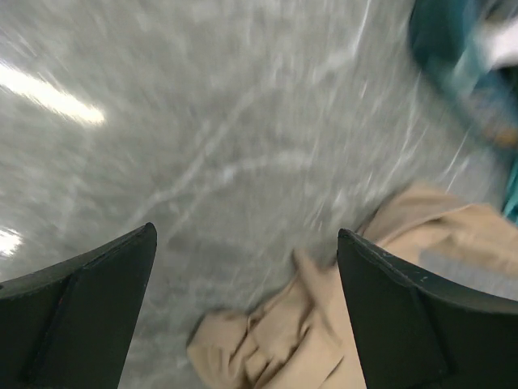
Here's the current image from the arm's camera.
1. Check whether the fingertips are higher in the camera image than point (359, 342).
yes
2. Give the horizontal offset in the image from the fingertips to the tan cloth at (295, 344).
right by 3.9 centimeters
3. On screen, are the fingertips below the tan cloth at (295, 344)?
no
